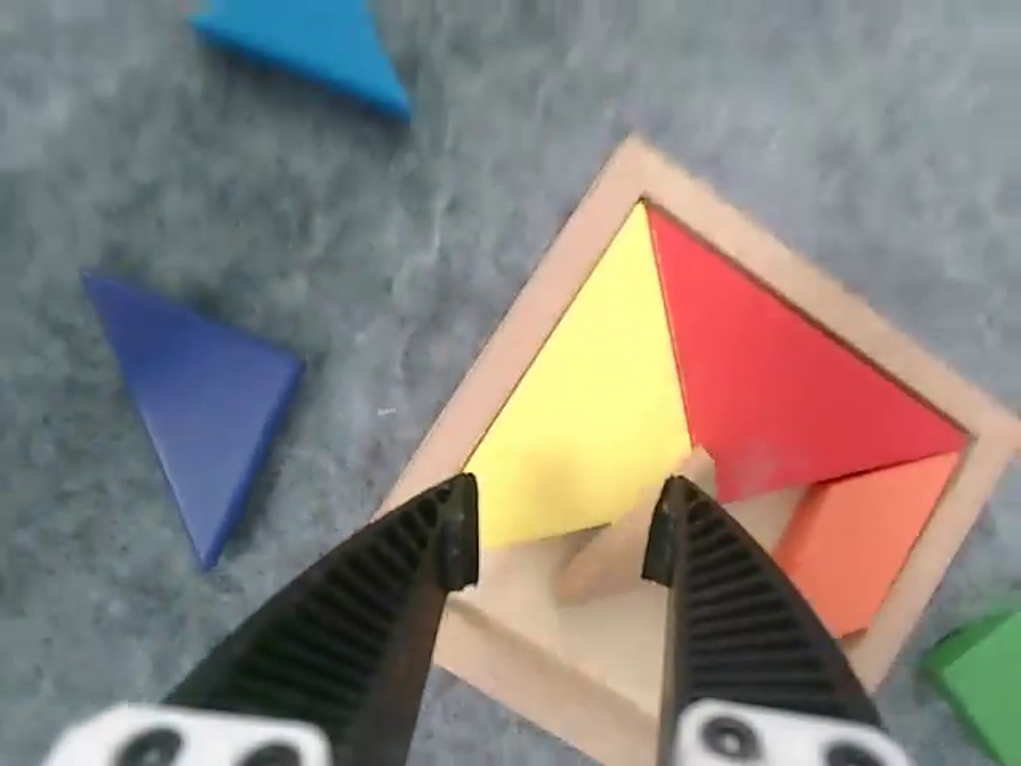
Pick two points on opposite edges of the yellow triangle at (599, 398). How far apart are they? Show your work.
Real size ≈ 4.1 cm
Edge pixels: (537, 358), (684, 454)
Size in the image = √((684 − 537)² + (454 − 358)²) = 176 px
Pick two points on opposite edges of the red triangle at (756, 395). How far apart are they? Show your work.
Real size ≈ 4.0 cm
Edge pixels: (713, 454), (811, 322)
Size in the image = √((811 − 713)² + (454 − 322)²) = 164 px
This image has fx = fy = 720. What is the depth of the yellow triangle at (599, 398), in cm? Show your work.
Distance = focal length × real size / size in the image = 720 × 4.1 / 176 = 16.8 cm
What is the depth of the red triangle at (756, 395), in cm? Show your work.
Distance = focal length × real size / size in the image = 720 × 4.0 / 164 = 17.6 cm
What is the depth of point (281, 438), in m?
0.160
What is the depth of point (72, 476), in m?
0.153
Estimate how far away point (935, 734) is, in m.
0.184
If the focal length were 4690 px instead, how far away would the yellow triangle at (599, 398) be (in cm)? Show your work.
Distance = focal length × real size / size in the image = 4690 × 4.1 / 176 = 109.3 cm
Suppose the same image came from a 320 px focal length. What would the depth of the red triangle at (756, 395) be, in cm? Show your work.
Distance = focal length × real size / size in the image = 320 × 4.0 / 164 = 7.8 cm
